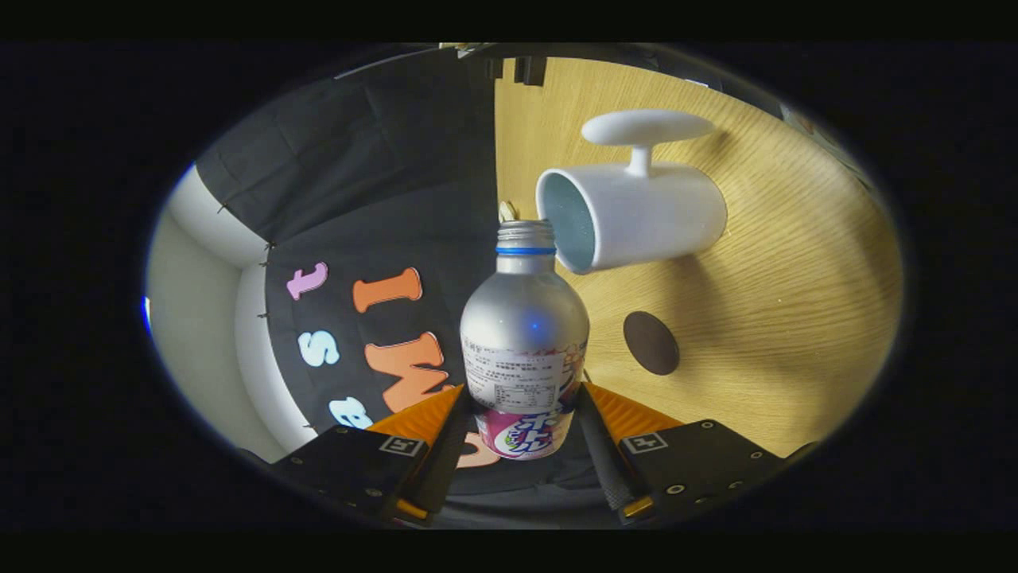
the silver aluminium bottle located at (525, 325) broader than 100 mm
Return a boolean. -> False
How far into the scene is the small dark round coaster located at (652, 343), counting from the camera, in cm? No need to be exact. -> 20
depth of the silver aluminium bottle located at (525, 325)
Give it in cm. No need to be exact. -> 10
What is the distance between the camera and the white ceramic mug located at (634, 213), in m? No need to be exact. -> 0.09
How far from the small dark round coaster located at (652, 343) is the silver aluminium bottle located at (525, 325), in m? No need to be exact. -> 0.16
